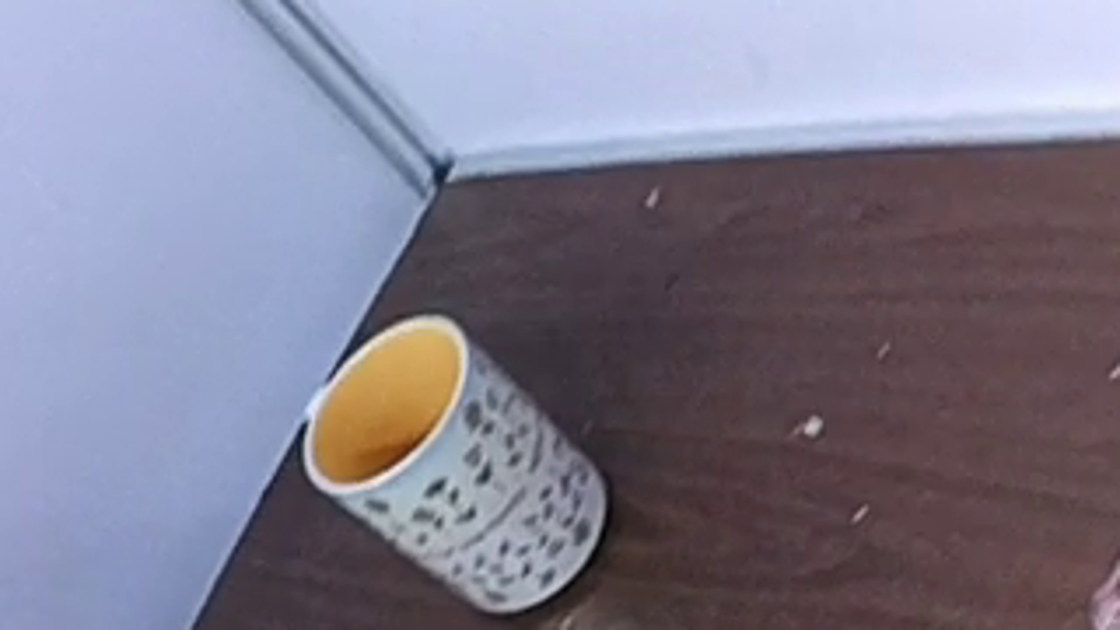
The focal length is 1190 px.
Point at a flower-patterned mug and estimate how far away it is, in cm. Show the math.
Location: (491, 453)
Opposite edges: (344, 362), (565, 582)
Span in pixels = √((565 - 344)² + (582 - 362)²) = 312 px
True span ≈ 14.1 cm
Distance from the camera = focal length × true span / span in pixels = 1190 × 14.1 / 312 = 53.8 cm
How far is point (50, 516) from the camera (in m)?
0.677
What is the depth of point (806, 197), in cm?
61.1
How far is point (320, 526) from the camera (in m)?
0.679
